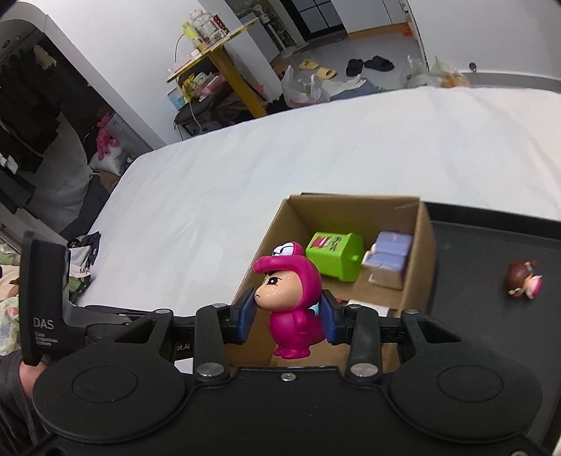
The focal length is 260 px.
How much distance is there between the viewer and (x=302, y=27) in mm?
2444

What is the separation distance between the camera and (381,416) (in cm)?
4.1

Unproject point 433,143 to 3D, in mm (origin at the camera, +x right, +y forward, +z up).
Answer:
(234, 359, 144)

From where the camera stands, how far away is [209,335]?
2.92 inches

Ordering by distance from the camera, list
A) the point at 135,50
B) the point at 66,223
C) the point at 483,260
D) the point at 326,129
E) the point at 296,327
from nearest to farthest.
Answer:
the point at 296,327
the point at 483,260
the point at 326,129
the point at 135,50
the point at 66,223

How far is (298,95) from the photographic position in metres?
1.373

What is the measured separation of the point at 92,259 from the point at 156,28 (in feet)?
5.248

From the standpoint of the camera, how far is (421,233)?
7.56 inches

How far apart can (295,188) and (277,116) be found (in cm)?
31.6

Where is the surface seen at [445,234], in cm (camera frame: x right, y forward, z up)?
(18.5, 27.0, -0.3)

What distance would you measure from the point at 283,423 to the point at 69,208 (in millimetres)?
2867

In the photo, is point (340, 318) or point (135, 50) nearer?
point (340, 318)

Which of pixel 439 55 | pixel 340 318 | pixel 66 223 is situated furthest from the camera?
pixel 66 223

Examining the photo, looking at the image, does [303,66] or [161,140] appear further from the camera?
[303,66]

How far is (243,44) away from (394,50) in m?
1.107

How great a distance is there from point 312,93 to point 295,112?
803 millimetres

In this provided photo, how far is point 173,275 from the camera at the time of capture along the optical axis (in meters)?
0.492

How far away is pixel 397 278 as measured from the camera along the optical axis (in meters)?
0.241

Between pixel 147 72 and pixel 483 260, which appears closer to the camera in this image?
pixel 483 260

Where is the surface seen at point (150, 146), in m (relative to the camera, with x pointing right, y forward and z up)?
(-1.033, 1.675, 0.635)

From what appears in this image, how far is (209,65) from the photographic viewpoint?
1404 millimetres

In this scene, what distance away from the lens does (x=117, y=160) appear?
205.3cm

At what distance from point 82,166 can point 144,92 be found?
1.252 meters
